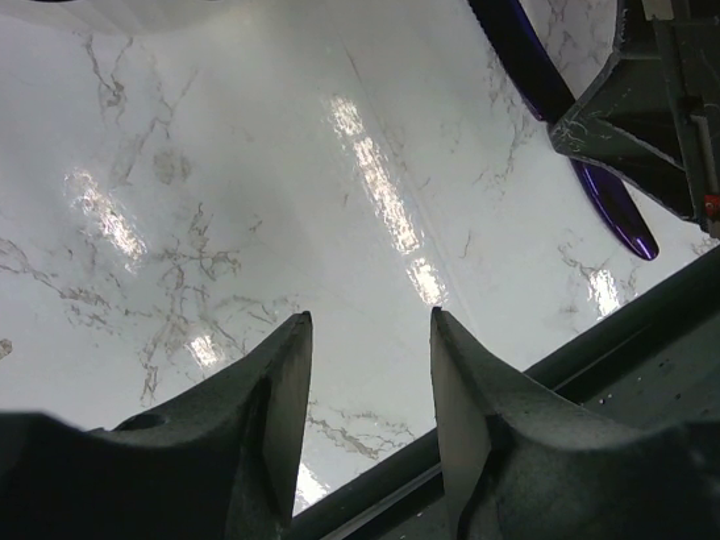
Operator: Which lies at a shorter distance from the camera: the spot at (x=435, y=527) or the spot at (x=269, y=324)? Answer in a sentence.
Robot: The spot at (x=269, y=324) is closest.
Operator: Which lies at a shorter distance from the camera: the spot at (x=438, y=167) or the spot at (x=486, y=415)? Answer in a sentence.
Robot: The spot at (x=486, y=415) is closest.
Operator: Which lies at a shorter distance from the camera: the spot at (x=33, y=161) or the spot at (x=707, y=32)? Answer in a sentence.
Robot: The spot at (x=707, y=32) is closest.
